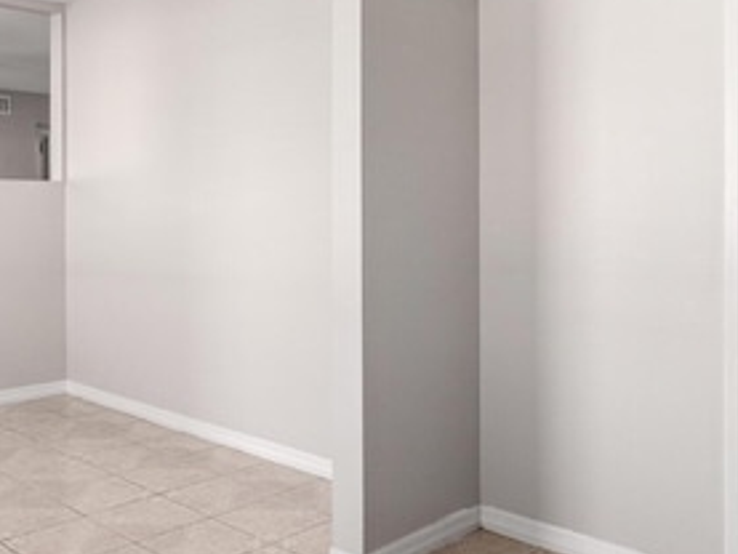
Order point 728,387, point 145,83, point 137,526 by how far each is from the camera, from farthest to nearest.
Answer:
point 145,83 > point 137,526 > point 728,387

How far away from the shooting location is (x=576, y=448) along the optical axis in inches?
119

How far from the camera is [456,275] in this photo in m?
3.08

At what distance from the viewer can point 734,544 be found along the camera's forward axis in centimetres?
269

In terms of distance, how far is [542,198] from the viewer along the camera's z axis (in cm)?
303

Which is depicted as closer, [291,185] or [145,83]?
[291,185]

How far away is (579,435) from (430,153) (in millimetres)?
1107

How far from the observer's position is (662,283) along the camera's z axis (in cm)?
279

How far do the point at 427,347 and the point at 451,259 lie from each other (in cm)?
34

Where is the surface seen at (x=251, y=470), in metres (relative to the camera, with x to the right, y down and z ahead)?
(-0.56, 0.88, 3.83)

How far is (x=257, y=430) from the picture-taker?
159 inches

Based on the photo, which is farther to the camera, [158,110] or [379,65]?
[158,110]

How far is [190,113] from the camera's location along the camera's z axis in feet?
13.8

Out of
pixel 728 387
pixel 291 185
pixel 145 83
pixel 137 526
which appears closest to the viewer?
pixel 728 387

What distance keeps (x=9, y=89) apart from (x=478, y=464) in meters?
7.13

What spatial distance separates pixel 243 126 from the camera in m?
3.93

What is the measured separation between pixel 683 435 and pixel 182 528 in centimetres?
179

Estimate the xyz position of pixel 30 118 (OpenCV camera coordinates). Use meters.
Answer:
(-3.78, -1.76, 8.55)

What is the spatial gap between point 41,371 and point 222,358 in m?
1.61

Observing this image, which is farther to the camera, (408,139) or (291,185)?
(291,185)

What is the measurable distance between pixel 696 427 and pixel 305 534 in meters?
1.41

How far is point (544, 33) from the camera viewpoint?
2956 mm

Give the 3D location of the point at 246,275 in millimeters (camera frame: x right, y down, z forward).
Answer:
(-619, -14, 4006)
